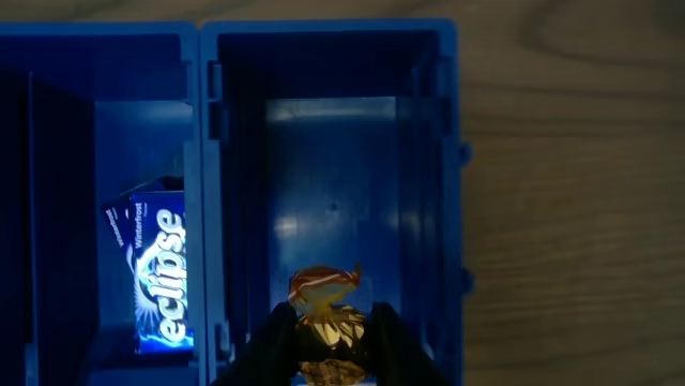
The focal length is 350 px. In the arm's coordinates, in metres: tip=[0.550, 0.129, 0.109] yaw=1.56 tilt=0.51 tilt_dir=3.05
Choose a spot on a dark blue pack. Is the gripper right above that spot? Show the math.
Dark blue pack: pixel (157, 207)
Spot straight below the gripper: (341, 304)
Offset right in the image ≈ -0.084 m
Offset up in the image ≈ 0.024 m
Image right, in the arm's axes = (cos(yaw), sin(yaw)) = (cos(1.56), sin(1.56)) = (0.011, 1.000)
Image up, in the arm's axes = (-sin(yaw), cos(yaw)) = (-1.000, 0.011)
Move = offset right · image right + offset up · image up = -0.084 · (0.011, 1.000) + 0.024 · (-1.000, 0.011) = (-0.025, -0.084) m
Goal = tip + move = (0.550, 0.129) + (-0.025, -0.084) = (0.525, 0.045) m
Length of the move = √((-0.025)² + (-0.084)²) = 0.088 m
Lined up (within 0.02 m)? 0.088 ≥ 0.02, so no
